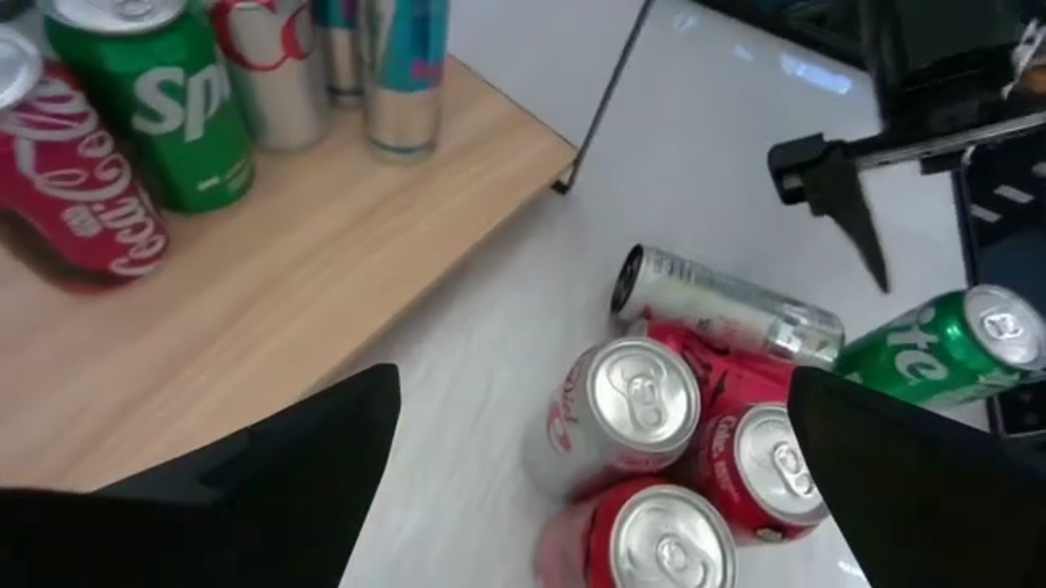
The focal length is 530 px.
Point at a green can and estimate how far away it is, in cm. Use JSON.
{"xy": [940, 347], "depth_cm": 31.2}
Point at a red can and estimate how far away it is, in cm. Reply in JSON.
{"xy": [74, 164], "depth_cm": 21.6}
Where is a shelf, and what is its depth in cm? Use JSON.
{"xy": [280, 278], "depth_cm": 31.0}
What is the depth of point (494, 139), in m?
0.397
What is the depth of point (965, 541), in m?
0.067
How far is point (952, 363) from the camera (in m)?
0.308
